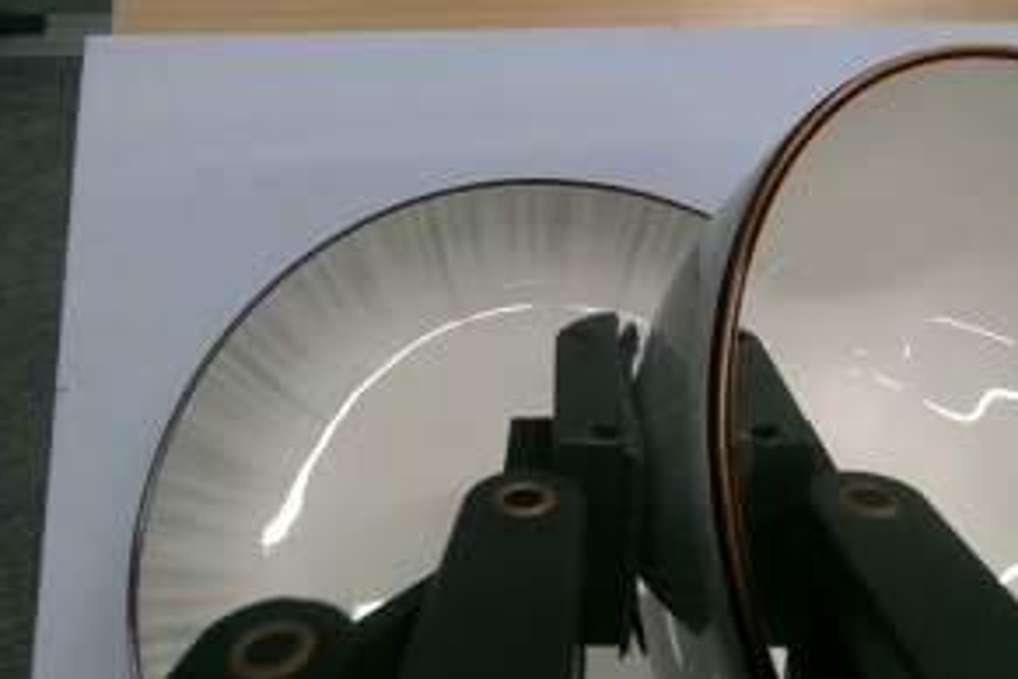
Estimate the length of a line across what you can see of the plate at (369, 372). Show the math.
Actual span ≈ 14.5 cm
Opposite edges: (133, 677), (557, 183)
Span in the image = √((557 - 133)² + (677 - 183)²) = 651 px
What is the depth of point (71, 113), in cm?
98.5
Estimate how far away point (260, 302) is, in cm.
17.2
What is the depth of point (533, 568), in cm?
6.2
